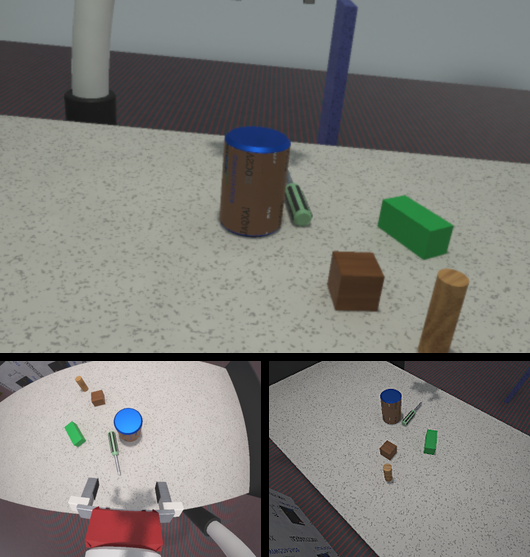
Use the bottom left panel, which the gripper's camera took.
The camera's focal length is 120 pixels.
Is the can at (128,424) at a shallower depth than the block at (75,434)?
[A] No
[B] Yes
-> [B]
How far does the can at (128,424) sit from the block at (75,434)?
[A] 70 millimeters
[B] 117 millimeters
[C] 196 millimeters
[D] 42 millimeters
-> [C]
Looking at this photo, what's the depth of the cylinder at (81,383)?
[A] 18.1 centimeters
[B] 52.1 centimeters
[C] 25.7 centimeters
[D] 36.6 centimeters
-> [D]
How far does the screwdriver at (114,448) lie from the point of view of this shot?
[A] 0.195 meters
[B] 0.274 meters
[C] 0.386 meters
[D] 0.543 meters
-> [C]
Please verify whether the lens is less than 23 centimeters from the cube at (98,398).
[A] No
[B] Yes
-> [A]
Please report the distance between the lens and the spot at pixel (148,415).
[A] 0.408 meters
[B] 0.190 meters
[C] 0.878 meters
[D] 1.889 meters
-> [A]
